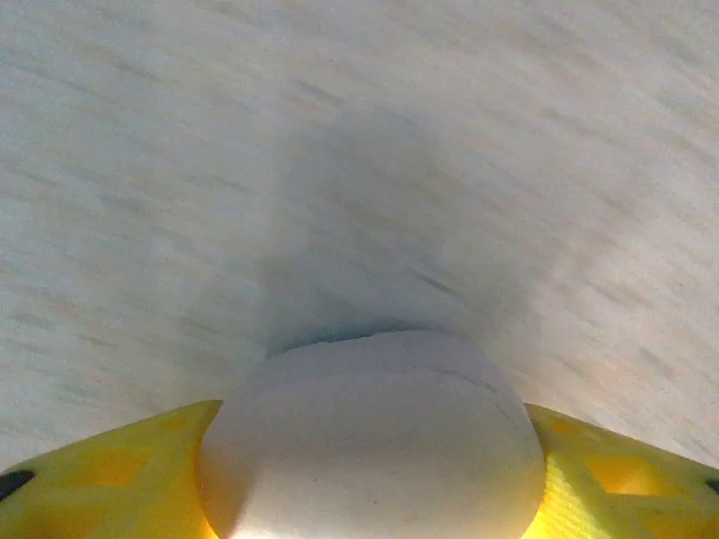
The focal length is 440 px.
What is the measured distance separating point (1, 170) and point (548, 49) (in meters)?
0.108

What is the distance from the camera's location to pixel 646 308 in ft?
0.301

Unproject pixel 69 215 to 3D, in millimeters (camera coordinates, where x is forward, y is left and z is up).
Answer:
(87, 59, 11)

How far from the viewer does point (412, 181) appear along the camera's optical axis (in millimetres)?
86

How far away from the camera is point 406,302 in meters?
0.092

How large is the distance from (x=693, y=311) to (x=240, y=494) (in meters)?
0.097

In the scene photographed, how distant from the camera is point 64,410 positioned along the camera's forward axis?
98 millimetres

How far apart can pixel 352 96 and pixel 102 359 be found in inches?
3.03

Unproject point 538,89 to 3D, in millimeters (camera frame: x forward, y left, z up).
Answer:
(81, -34, 34)

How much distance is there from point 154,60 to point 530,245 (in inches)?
3.18

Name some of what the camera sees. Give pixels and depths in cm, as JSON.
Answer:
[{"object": "white rounded plastic case", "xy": [372, 439], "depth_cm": 7.1}]

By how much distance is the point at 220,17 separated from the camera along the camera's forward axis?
7.9cm

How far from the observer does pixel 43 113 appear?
0.083 m

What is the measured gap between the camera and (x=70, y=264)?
90 millimetres

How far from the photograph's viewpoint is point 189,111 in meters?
0.083
